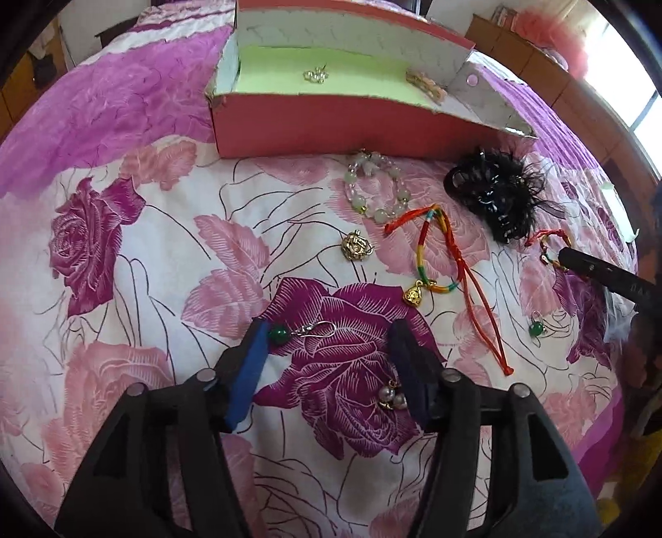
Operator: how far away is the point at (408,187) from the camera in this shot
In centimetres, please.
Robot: Its depth is about 15.5 centimetres.
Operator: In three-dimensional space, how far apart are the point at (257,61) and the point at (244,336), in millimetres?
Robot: Close to 262 millimetres.
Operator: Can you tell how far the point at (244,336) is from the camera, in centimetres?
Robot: 9.2 centimetres.
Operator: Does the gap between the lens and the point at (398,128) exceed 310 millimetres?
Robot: no
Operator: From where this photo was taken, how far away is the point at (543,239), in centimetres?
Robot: The camera is 16.0 centimetres from the point at (543,239).
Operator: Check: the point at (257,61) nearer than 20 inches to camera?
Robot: yes
